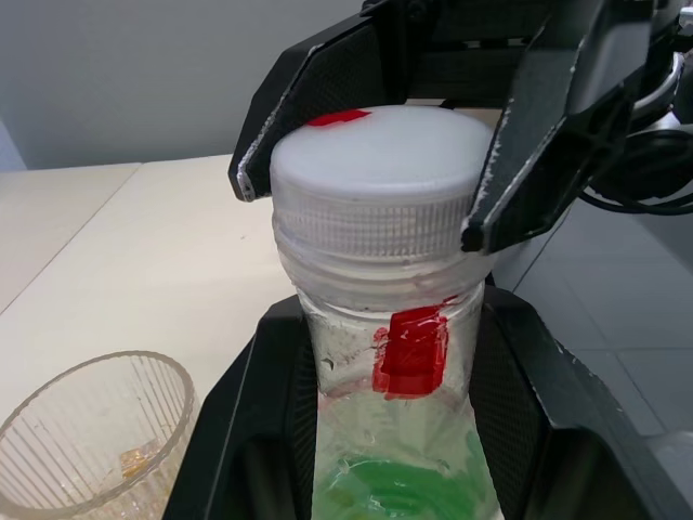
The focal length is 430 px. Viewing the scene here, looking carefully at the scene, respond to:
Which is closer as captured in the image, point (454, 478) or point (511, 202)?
point (511, 202)

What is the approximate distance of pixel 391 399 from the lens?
7.4 cm

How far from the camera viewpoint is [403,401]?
0.247 ft

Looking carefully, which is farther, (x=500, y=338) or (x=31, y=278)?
(x=31, y=278)

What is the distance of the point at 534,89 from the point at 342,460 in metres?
0.08

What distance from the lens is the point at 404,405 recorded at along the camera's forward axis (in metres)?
0.08

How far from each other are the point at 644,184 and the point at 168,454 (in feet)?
0.93

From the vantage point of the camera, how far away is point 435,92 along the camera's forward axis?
0.12m

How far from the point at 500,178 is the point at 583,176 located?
0.02 metres

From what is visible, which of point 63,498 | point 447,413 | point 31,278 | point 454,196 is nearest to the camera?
point 454,196

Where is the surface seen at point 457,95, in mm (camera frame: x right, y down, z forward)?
(29, -42, 113)

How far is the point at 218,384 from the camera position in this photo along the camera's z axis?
6.5cm

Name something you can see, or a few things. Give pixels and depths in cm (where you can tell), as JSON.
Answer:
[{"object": "white cap", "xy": [380, 172], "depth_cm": 5.9}, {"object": "glass", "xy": [97, 432]}]

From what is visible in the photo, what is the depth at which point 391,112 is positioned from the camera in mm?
76

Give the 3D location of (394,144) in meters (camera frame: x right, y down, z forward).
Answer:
(0.007, -0.017, 0.066)

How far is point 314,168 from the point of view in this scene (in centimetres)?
6.1

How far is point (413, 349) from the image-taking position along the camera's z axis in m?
0.07

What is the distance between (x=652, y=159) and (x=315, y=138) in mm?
253
